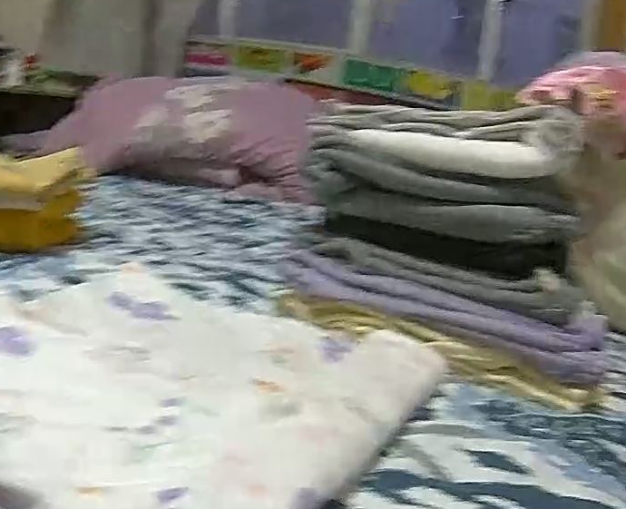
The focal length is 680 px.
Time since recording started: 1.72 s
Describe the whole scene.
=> A blue and white patterned sheet covers what looks like a bed, with a neat stack of folded cloth items in grey, white, black, purple and yellowish tones on the right. A white cloth with small purple and orange prints lies in the front, and something folded and yellow sits at the left edge. A pinkish-purple floral pillow rests behind them, and the picture is somewhat blurry.
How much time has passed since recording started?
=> 1.72 s have passed since recording started.
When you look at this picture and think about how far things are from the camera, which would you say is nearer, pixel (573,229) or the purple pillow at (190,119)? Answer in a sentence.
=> Out of pixel (573,229) and the purple pillow at (190,119), closest to the camera is pixel (573,229).
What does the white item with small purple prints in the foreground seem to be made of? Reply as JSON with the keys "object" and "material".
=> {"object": "white item with small purple prints", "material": "fabric"}
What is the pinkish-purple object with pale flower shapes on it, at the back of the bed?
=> It looks like a pillow with a floral pattern.
